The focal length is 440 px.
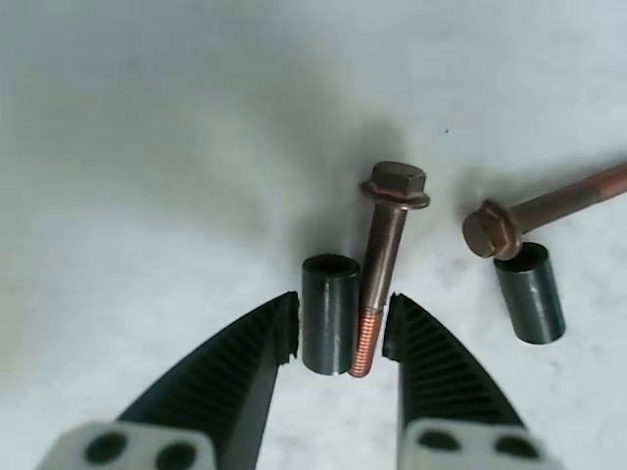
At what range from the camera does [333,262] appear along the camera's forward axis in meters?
0.13

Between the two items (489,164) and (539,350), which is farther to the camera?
(539,350)

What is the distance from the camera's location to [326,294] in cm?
12.4

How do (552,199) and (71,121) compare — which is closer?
(71,121)

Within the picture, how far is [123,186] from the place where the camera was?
117mm

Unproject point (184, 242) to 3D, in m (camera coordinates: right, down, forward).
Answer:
(-0.040, 0.002, 0.127)

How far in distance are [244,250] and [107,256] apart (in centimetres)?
3.7

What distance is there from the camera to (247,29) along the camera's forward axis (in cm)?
11.4

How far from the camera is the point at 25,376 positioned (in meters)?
0.13

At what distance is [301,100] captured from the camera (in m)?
0.12

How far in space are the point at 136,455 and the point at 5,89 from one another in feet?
0.29

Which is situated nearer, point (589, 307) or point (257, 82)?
point (257, 82)

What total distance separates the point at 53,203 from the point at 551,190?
15.9 centimetres

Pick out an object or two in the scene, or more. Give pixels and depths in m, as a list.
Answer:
- copper bolt (384,255): 0.134 m
- dark sleeve (330,313): 0.126 m

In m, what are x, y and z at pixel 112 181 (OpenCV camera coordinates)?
(-0.055, -0.014, 0.116)

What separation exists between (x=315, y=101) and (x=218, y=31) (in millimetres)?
31

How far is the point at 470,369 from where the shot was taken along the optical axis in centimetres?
9.8

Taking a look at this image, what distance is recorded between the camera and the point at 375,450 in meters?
0.18
